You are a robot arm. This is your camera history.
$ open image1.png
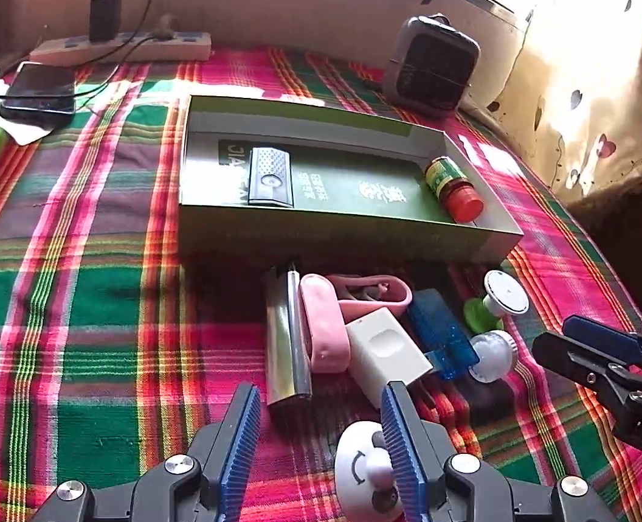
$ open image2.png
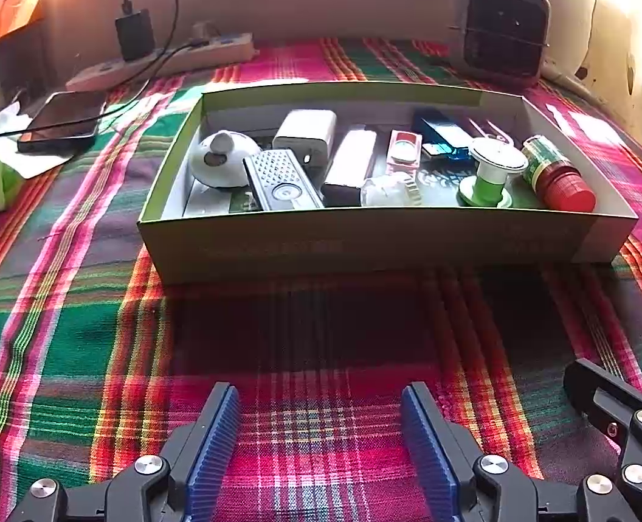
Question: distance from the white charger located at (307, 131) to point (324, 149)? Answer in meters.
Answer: 0.016 m

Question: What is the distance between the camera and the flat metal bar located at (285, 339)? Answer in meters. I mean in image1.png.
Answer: 0.160 m

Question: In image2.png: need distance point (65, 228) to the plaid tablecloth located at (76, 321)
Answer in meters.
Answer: 0.080 m

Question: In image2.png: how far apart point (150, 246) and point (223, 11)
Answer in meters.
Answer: 0.507 m

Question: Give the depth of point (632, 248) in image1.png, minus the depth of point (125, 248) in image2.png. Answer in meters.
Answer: 0.518 m

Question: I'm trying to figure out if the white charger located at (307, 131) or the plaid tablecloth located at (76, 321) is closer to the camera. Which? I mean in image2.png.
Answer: the plaid tablecloth

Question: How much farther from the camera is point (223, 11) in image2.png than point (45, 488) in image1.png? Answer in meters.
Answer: 0.372 m

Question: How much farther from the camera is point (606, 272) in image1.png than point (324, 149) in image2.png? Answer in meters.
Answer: 0.145 m

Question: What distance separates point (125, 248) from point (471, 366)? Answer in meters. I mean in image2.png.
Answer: 0.174 m

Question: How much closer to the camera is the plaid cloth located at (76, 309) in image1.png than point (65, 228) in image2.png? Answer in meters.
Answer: 0.034 m

